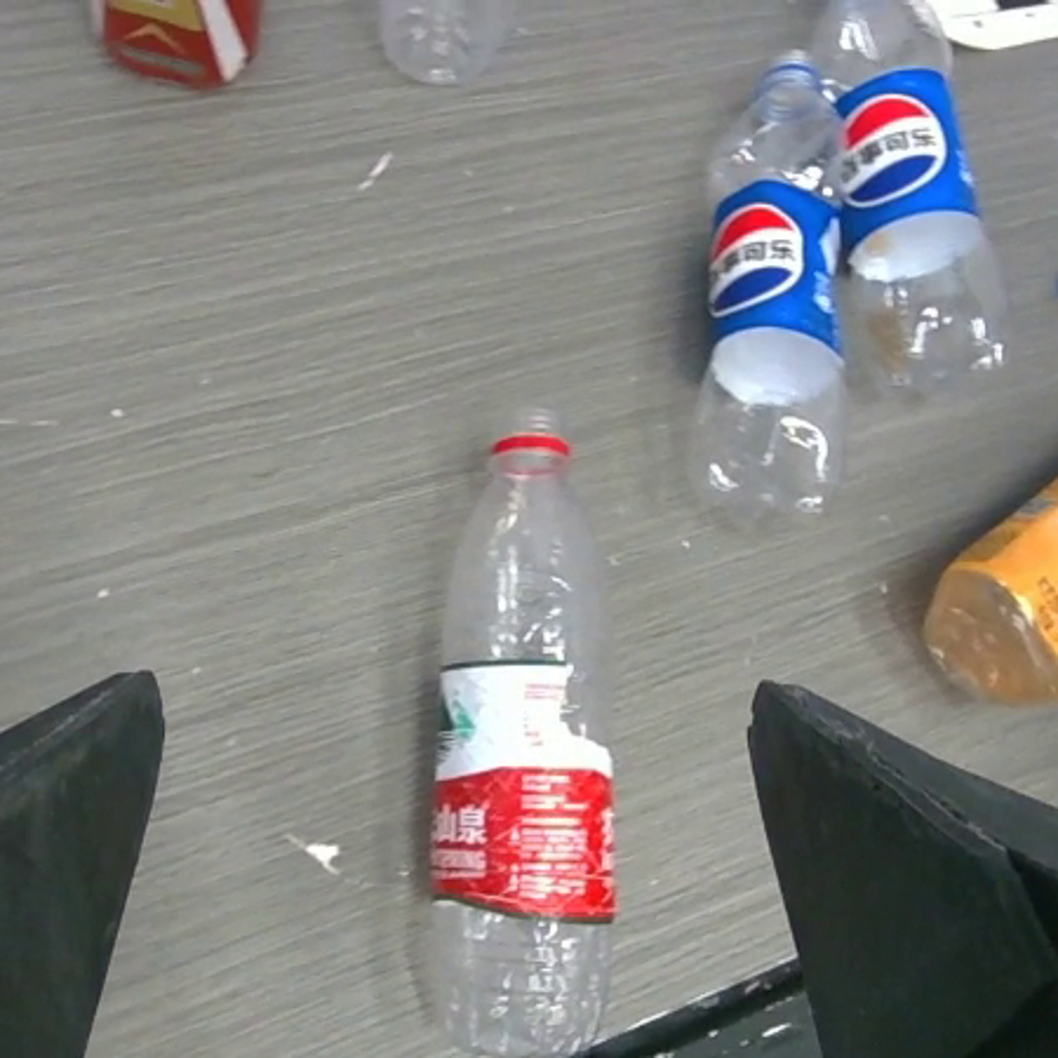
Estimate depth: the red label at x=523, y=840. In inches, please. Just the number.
13.1
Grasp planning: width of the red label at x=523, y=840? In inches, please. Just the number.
2.4
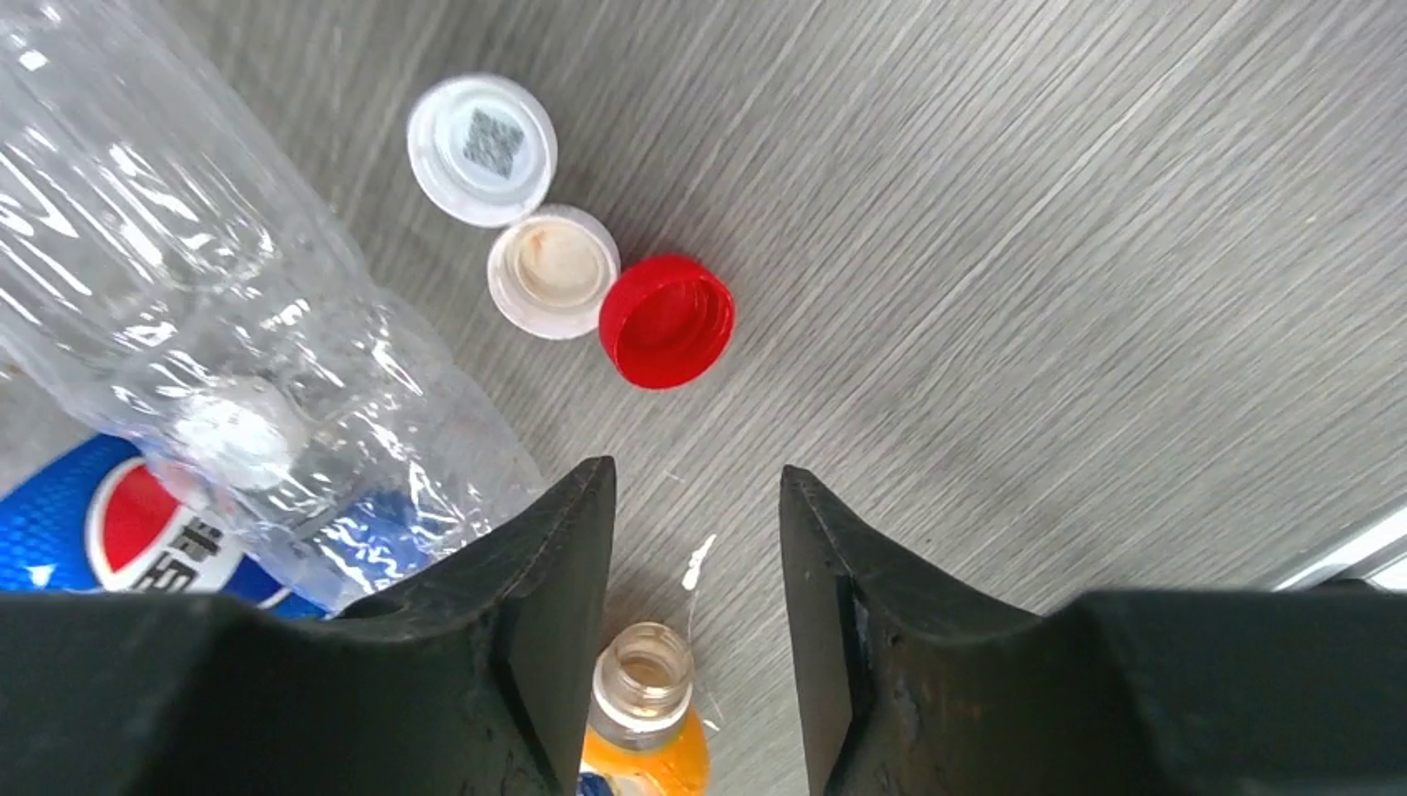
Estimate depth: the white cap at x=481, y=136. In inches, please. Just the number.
6.3
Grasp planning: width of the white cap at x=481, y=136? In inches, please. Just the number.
1.2
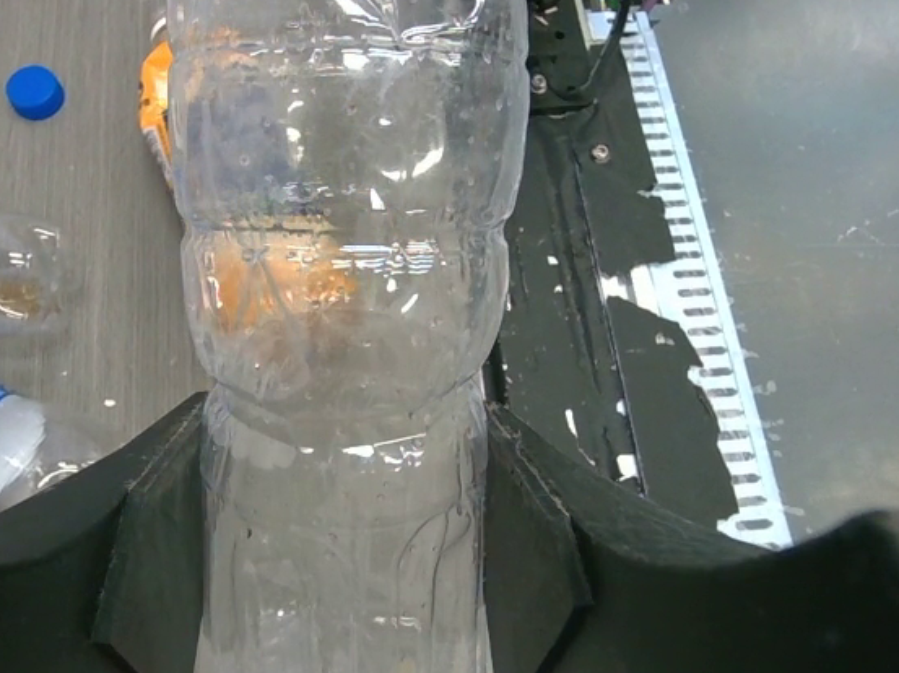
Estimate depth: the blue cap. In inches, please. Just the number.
15.8
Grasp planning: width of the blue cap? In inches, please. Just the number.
1.2
